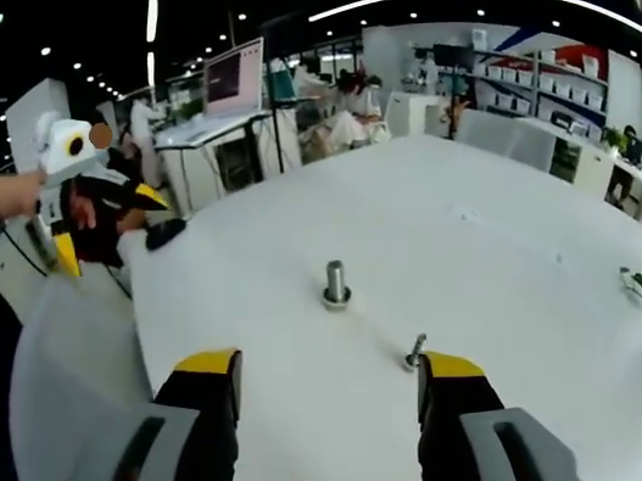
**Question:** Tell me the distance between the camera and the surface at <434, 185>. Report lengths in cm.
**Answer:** 58.2 cm

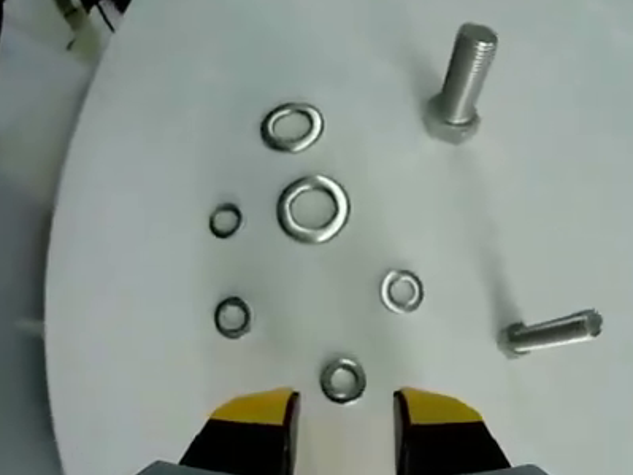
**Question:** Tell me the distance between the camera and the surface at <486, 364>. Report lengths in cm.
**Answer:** 12.7 cm

